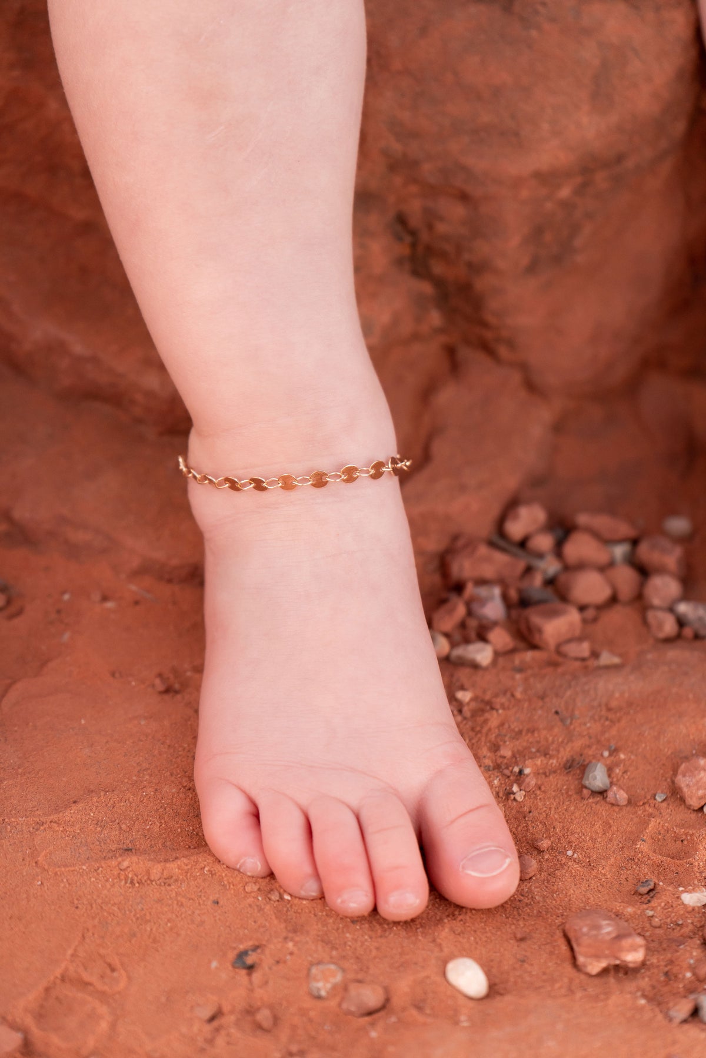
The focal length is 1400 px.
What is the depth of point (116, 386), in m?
0.333
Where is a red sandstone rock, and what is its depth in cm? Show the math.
Pixel: (480, 563)
Edge pixels: (443, 560), (524, 567)
Apparent size = sqrt((524 - 443)**2 + (567 - 560)**2) = 81 px
Actual size ~ 1.9 cm
Depth = focal length * actual size / apparent size = 1400 * 1.9 / 81 = 32.8 cm
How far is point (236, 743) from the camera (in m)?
0.262
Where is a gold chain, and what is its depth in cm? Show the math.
Pixel: (302, 479)
Edge pixels: (185, 475), (408, 469)
Apparent size = sqrt((408 - 185)**2 + (475 - 469)**2) = 223 px
Actual size ~ 4.4 cm
Depth = focal length * actual size / apparent size = 1400 * 4.4 / 223 = 27.6 cm
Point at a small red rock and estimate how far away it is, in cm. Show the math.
Pixel: (603, 941)
Edge pixels: (564, 926), (643, 957)
Apparent size = sqrt((643 - 564)**2 + (957 - 926)**2) = 85 px
Actual size ~ 1.4 cm
Depth = focal length * actual size / apparent size = 1400 * 1.4 / 85 = 23.1 cm
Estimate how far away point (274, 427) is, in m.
0.271
